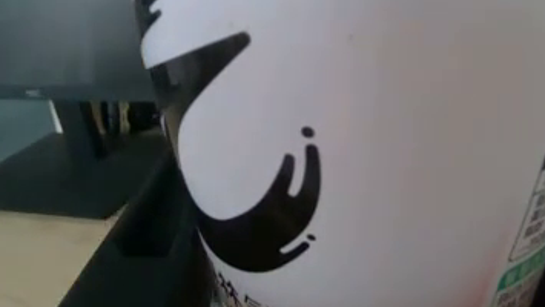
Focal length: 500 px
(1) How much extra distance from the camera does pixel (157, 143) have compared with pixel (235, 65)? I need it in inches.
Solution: 23.4 inches.
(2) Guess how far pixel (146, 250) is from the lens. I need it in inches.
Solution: 3.5 inches.
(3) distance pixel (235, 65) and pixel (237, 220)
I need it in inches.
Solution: 0.9 inches.
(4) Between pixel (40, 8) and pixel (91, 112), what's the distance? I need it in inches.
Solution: 5.0 inches.
